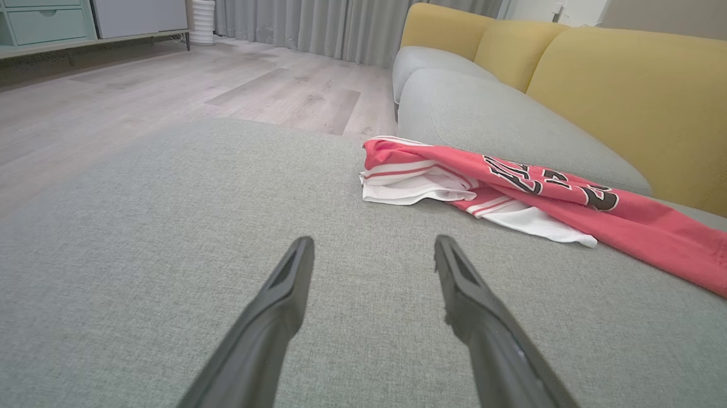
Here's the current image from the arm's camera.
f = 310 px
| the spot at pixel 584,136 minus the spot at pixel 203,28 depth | -2.02 m |
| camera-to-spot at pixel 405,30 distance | 2.69 m |
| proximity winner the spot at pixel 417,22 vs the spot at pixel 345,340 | The spot at pixel 345,340 |
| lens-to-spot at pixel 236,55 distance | 2.80 m |
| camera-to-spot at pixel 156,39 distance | 2.78 m |
